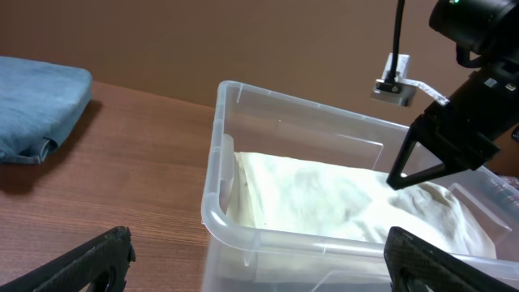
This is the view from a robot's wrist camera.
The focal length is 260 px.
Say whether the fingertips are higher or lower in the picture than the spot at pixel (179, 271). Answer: Higher
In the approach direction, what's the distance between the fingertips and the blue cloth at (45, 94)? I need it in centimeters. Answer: 29.4 cm
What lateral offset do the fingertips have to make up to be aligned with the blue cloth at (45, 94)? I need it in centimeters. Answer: 30.7 cm left
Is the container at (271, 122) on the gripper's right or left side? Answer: Right
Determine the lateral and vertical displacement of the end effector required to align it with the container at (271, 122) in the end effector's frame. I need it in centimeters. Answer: 1.5 cm right, then 7.2 cm down
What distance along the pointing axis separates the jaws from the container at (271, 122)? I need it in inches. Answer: 12.0 in
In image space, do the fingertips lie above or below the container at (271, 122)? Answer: Below
